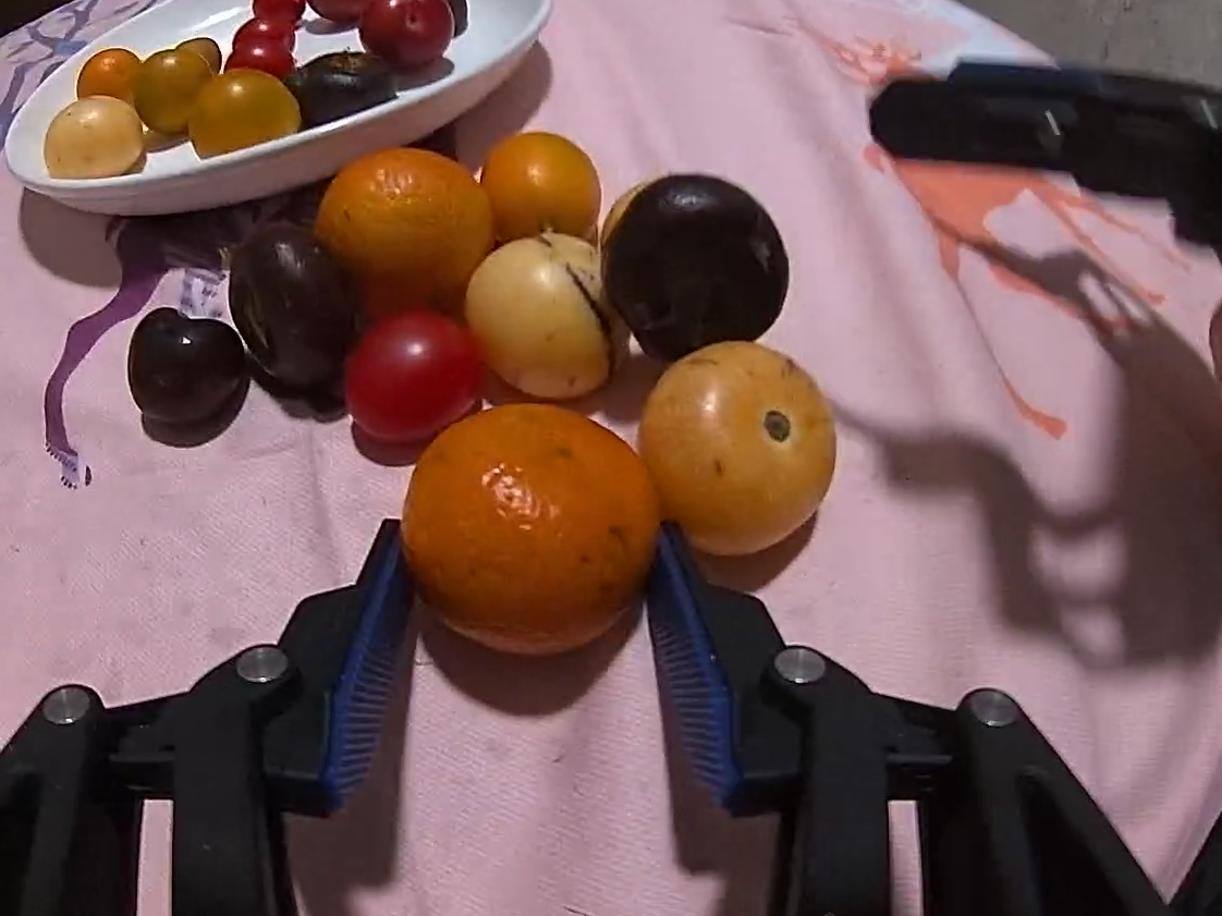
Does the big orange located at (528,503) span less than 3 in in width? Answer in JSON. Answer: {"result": true}
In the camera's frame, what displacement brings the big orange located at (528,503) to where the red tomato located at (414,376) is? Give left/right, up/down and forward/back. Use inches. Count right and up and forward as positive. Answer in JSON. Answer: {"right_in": -1.0, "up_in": 0.7, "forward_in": 1.7}
